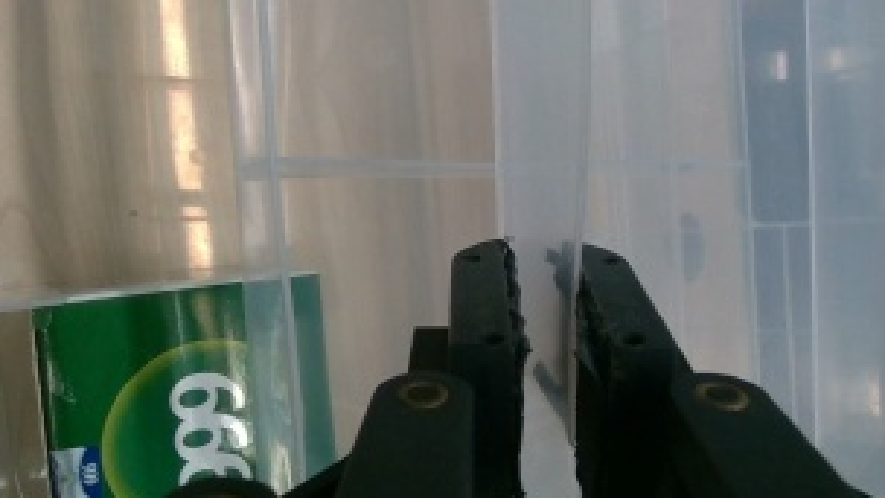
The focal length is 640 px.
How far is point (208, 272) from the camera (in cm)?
25.3
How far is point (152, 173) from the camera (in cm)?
24.1
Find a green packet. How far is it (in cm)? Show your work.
Position in the image: (164, 391)
Opposite edges: (51, 453), (331, 421)
Apparent size = √((331 - 51)² + (453 - 421)²) = 282 px
Physical size ≈ 7.5 cm
Distance from the camera = focal length × physical size / apparent size = 640 × 7.5 / 282 = 17.0 cm
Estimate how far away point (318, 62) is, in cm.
28.2
